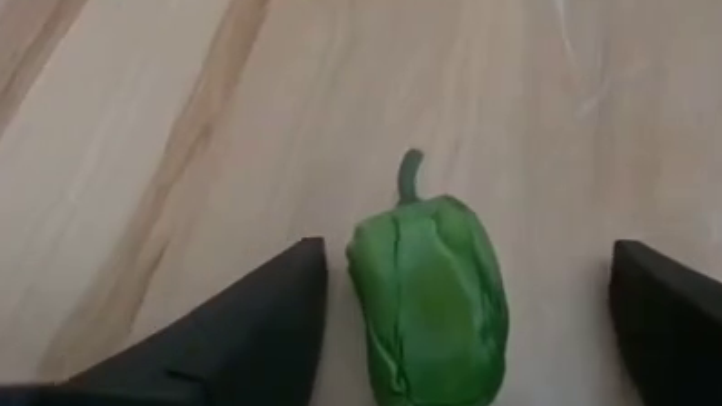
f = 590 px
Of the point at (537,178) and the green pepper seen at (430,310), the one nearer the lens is the green pepper seen at (430,310).
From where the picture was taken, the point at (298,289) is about 8.8 cm away.
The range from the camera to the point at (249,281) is 8.7 cm.
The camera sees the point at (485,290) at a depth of 8.6 cm.
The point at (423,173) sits 11.8 cm from the camera.
